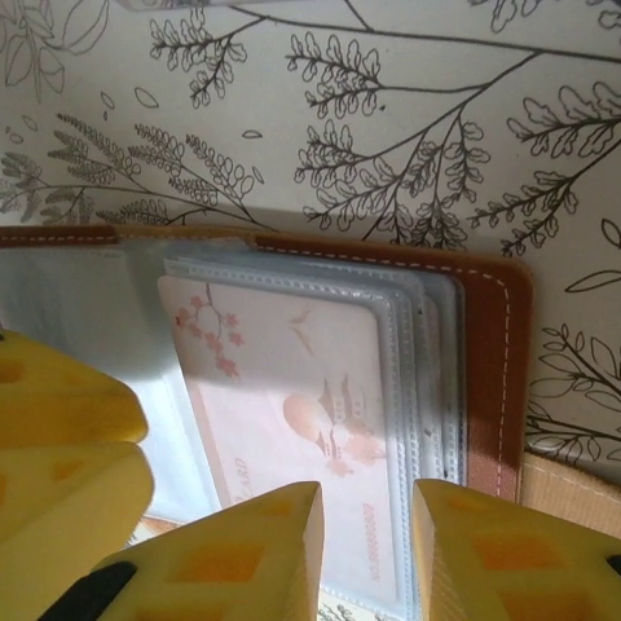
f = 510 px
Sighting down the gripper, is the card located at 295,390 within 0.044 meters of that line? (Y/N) Y
